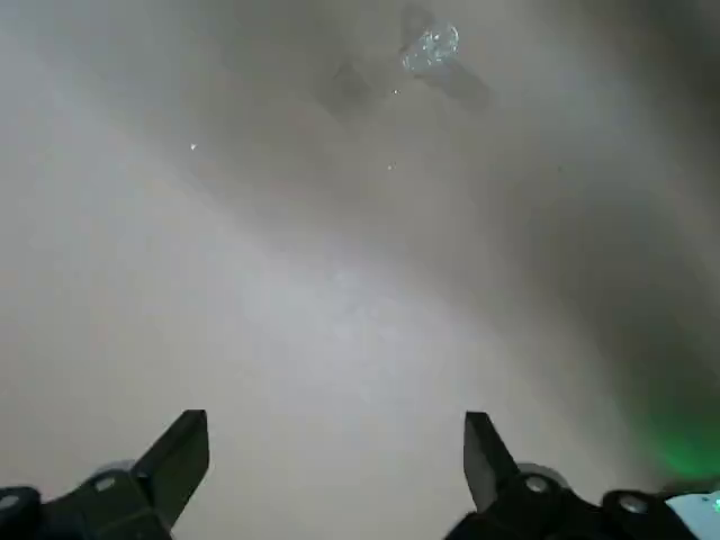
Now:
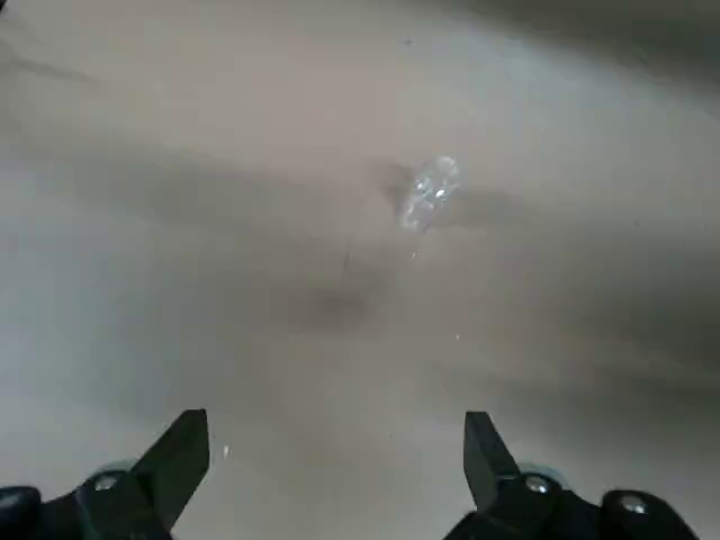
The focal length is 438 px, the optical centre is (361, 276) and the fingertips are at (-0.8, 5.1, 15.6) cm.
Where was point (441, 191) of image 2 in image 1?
[438, 52]
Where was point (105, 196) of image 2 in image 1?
out of view
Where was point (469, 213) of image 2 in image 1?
[453, 83]
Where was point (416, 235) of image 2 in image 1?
[409, 77]
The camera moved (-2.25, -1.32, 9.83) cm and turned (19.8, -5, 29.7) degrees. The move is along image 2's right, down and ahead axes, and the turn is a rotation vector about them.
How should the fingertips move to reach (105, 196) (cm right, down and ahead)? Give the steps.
Match in image 1: out of view, so can't triangulate
Depth by eye ≈ 31.1 cm
Right of the camera ≈ -18.4 cm
Down from the camera ≈ -5.7 cm
From the fingertips = (right, down, depth) − fingertips = (-18.4, -5.7, 31.1) − (-0.8, 5.1, 15.6) = (-17.6, -10.8, 15.5) cm
If I closed now, would that point be between the fingertips? no
